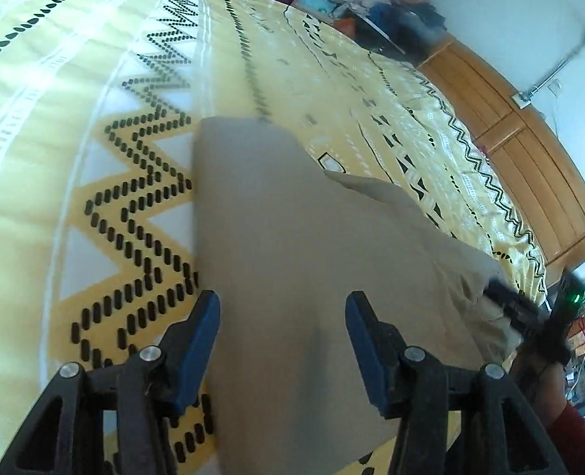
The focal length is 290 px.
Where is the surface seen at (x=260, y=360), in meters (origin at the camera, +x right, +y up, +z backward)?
(-0.016, -0.064, -0.138)

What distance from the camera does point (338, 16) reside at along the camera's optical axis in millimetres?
1297

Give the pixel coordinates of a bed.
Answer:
(27, 167)

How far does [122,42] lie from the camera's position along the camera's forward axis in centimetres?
23.7

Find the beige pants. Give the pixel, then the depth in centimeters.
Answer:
[283, 260], 17.9 centimeters

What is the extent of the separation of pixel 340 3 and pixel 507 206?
4.639 ft

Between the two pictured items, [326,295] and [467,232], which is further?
[467,232]

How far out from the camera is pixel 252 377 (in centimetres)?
13.1

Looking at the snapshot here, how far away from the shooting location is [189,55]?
1.001 ft

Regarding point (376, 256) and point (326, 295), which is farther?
point (376, 256)

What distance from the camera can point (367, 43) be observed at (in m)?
1.351

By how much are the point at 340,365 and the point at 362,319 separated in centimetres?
7.1

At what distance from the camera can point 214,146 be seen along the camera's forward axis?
214 millimetres

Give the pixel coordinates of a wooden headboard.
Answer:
(529,139)

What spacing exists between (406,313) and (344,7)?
1748 millimetres

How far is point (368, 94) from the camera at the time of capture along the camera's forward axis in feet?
2.559

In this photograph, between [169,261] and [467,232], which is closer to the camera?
[169,261]

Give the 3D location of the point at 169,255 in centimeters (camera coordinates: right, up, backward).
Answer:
(-7.2, -1.1, -15.7)

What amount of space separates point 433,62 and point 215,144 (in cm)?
180.9

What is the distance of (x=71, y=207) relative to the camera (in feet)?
0.420
